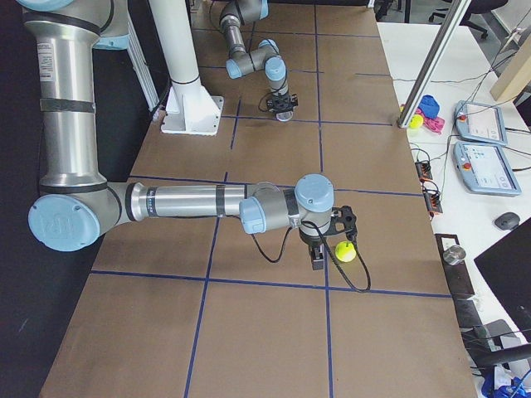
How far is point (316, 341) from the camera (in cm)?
91.4
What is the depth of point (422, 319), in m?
0.95
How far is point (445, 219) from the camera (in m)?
1.27
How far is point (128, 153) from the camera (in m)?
1.45
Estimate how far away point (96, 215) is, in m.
0.59
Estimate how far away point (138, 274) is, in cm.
103.2
